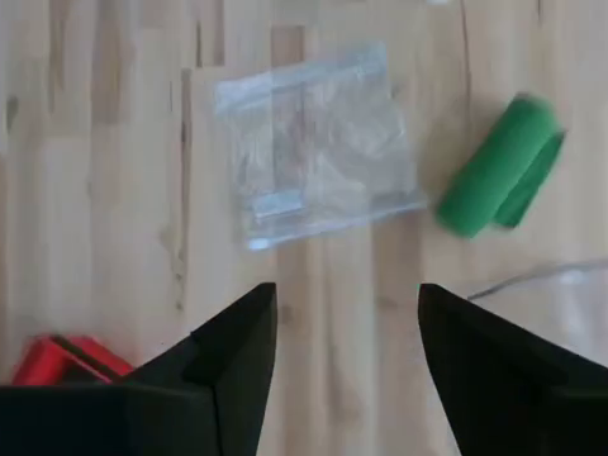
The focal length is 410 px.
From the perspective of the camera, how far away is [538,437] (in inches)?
2.27

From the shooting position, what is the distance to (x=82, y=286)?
39.0cm

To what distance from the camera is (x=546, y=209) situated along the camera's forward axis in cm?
35.3

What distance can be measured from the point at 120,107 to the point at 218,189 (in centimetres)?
12.7

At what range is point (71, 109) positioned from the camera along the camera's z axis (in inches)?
15.74

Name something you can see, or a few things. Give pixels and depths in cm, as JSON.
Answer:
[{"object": "roll", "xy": [498, 167], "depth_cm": 32.8}]

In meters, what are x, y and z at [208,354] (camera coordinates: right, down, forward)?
(-0.016, 0.021, 0.067)

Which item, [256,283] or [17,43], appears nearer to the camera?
[256,283]

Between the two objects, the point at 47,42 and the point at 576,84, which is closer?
the point at 576,84

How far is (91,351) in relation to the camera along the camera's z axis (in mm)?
358

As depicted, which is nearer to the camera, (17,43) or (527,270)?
(527,270)

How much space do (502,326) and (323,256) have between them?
0.29 metres

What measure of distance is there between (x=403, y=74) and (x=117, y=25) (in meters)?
0.28

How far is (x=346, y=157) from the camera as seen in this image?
1.221ft

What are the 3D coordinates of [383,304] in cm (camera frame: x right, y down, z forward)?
(7.1, 6.8, 36.3)

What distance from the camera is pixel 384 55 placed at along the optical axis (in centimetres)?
37.3

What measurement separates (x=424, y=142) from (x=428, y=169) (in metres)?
0.02

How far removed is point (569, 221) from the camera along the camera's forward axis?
35.1 centimetres
